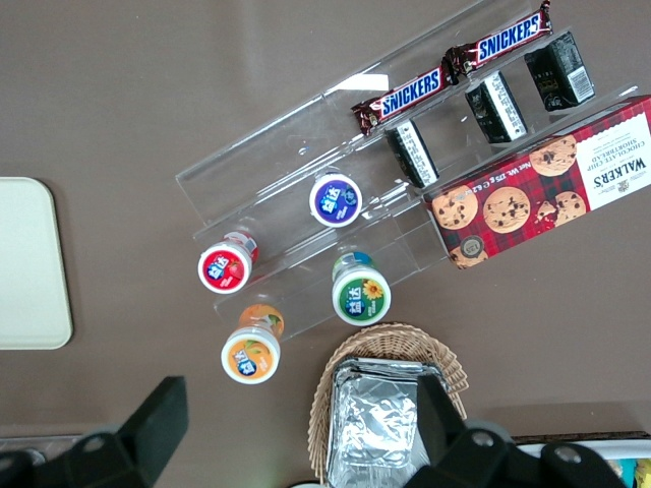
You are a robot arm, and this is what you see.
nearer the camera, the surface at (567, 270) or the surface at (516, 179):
The surface at (516, 179).
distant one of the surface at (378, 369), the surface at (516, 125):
The surface at (378, 369).
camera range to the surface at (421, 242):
57 centimetres.
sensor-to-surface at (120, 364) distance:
63 centimetres.
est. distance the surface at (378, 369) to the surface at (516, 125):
36 centimetres.
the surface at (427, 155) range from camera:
42 centimetres.
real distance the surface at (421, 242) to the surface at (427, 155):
18 centimetres.
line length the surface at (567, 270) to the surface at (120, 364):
69 centimetres.
